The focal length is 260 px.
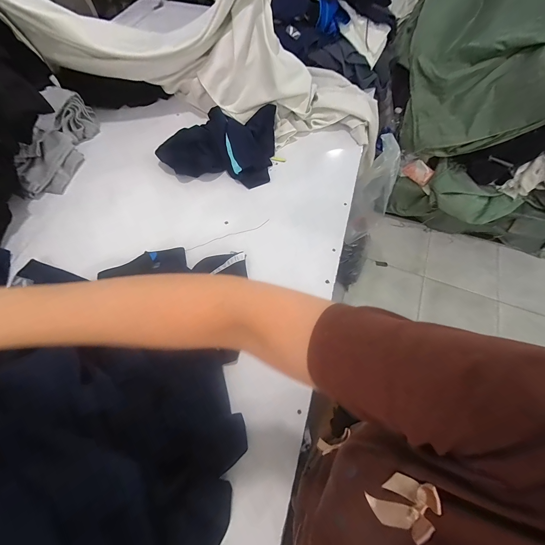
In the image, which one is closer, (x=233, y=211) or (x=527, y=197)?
(x=233, y=211)

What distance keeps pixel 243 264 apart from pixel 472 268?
144.7 centimetres

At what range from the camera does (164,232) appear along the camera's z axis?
0.743 m

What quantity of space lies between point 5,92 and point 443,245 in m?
1.897

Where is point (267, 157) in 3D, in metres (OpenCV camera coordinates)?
(-0.017, -0.365, 0.830)

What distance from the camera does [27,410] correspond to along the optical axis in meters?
0.310

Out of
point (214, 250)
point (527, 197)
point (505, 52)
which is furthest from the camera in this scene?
point (527, 197)

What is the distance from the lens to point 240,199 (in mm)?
773

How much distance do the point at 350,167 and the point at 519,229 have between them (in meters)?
1.262

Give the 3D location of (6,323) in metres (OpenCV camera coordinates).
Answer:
(-0.204, 0.039, 0.200)

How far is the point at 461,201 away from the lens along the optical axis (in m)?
1.356

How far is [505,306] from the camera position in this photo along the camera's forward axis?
1.299 m

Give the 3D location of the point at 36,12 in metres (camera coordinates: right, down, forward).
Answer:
(-0.594, -0.653, 0.657)

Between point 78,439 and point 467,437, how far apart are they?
0.400 metres

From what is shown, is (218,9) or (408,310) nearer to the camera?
(218,9)

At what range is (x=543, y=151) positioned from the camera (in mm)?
1200

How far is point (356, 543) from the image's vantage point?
196mm

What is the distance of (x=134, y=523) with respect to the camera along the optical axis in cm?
31.6

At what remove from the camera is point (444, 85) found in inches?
44.16

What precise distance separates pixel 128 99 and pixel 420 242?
154.6cm

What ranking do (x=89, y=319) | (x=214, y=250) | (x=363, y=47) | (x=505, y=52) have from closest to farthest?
(x=89, y=319), (x=214, y=250), (x=363, y=47), (x=505, y=52)

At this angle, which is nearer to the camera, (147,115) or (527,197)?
(147,115)

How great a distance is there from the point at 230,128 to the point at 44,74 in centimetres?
55.0
